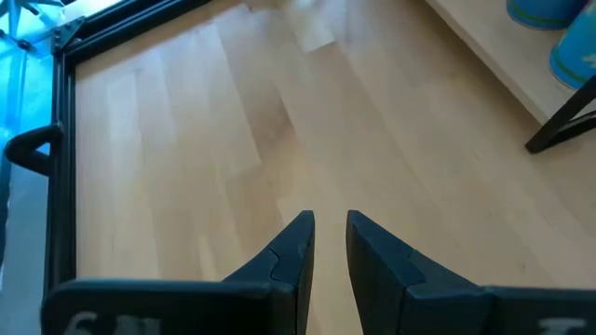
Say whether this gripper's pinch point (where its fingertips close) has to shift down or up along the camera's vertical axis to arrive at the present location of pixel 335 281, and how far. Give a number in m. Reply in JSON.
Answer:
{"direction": "down", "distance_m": 0.082}

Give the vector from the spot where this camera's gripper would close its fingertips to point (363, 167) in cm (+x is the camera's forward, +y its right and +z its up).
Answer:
(20.1, 5.5, 2.2)

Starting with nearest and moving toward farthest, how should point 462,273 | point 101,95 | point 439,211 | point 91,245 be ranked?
point 462,273, point 439,211, point 91,245, point 101,95

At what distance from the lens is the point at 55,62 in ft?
1.559

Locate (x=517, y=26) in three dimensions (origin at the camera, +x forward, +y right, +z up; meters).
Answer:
(0.284, 0.207, 0.138)

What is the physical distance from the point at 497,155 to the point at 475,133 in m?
0.030

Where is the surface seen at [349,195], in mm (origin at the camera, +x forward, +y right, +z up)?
(302, 49, -25)

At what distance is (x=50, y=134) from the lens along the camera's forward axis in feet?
1.314

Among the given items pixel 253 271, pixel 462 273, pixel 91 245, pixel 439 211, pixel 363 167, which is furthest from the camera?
pixel 91 245

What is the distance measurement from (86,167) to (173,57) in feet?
0.650

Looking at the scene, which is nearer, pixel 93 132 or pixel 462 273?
pixel 462 273

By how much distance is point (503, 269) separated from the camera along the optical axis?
24.7 cm

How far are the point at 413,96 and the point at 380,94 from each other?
0.036m

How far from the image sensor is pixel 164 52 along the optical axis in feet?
1.497

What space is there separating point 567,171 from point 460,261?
0.127 meters

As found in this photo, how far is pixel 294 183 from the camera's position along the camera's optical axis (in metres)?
0.321

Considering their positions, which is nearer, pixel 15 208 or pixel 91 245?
pixel 91 245

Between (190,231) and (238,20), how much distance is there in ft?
1.043

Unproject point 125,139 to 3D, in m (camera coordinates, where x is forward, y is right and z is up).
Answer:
(0.402, -0.236, 0.042)

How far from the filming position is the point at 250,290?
35mm

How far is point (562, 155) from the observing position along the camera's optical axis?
271 mm

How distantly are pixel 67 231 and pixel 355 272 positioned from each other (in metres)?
0.397

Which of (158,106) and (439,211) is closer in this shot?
(439,211)

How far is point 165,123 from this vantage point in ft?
1.303

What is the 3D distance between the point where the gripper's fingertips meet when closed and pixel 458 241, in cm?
20.5

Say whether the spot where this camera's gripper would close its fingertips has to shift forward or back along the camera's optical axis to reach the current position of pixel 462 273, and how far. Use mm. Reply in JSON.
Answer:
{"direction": "forward", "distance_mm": 143}

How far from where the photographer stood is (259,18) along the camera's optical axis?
44.0 cm
